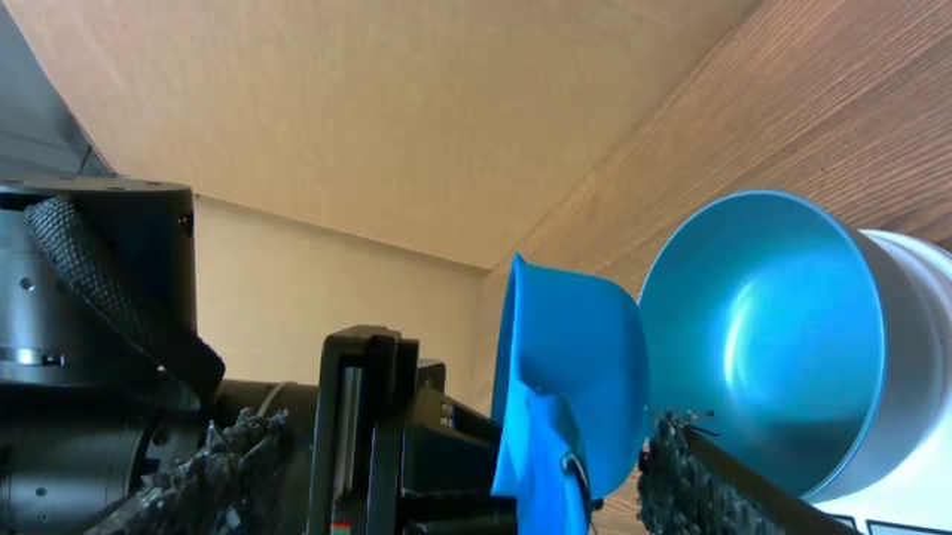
**What's the end-effector-frame vertical offset between the gripper's line and the white scale located at (903, 504)? Measure in inches.**
down: 5.2

**lateral delta fingertips to the white scale located at (903, 504)
Measure in inches.**
right: 8.2

**How far to go forward till I'm level with the white scale located at (903, 504)? Measure in inches. Digits only.**
3.7

